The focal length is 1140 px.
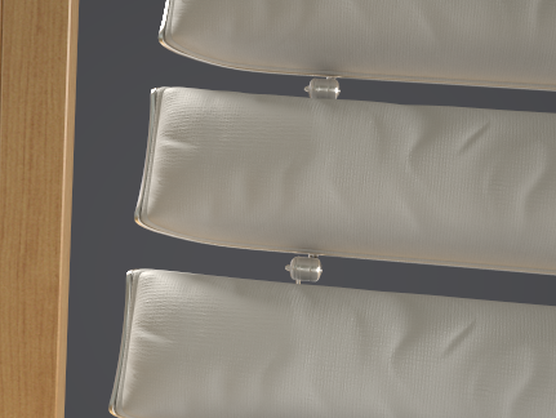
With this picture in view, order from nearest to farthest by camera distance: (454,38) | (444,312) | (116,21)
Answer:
(444,312) < (454,38) < (116,21)

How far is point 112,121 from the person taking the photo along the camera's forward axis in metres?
1.39

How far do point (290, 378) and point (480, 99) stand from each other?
25.3 inches

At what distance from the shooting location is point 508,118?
0.92 metres

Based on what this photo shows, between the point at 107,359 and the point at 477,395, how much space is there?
2.24 feet

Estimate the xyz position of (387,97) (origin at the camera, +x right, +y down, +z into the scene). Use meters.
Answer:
(0.13, -0.14, 1.40)

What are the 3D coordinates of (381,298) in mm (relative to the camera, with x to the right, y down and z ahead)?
(82, 71, 907)

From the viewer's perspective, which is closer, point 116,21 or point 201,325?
point 201,325

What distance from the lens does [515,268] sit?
951mm

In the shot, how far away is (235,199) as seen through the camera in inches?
36.3

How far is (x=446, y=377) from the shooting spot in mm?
863

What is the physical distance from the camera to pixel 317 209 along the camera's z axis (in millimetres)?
912

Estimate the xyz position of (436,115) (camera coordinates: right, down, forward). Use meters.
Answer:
(0.13, -0.08, 0.92)

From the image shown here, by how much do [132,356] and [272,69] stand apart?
0.28 metres

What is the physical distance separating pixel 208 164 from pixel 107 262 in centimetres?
53

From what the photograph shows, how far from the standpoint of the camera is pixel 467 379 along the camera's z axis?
2.82ft

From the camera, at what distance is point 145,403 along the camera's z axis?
0.90m

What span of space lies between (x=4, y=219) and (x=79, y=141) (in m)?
0.13

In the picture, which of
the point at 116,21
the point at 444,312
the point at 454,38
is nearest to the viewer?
the point at 444,312

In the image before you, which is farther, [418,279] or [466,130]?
[418,279]

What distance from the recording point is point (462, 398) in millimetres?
861

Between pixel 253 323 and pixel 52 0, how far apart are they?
624mm
